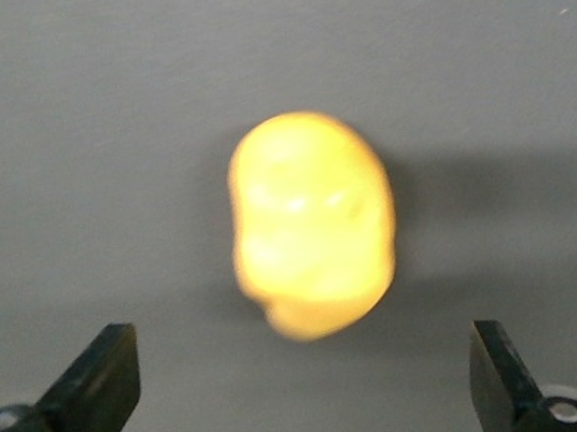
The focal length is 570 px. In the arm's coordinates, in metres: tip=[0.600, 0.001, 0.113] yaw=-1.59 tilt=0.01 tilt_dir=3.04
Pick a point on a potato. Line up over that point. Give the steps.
Potato: at (312, 225)
Where the gripper would land: (315, 286)
Error right in the image ≈ 0.000 m
Error up in the image ≈ 0.025 m
Image right, in the arm's axes = (cos(yaw), sin(yaw)) = (cos(-1.59), sin(-1.59)) = (-0.019, -1.000)
Image up, in the arm's axes = (-sin(yaw), cos(yaw)) = (1.000, -0.019)
Move = error right · image right + error up · image up = 0.000 · (-0.019, -1.000) + 0.025 · (1.000, -0.019) = (0.025, 0.000) m
New position = tip + move = (0.600, 0.001) + (0.025, 0.000) = (0.625, 0.001) m
Distance to move = √(0.025² + 0.000²) = 0.025 m
Already lined up (within 0.02 m)? 0.025 ≥ 0.02, so no
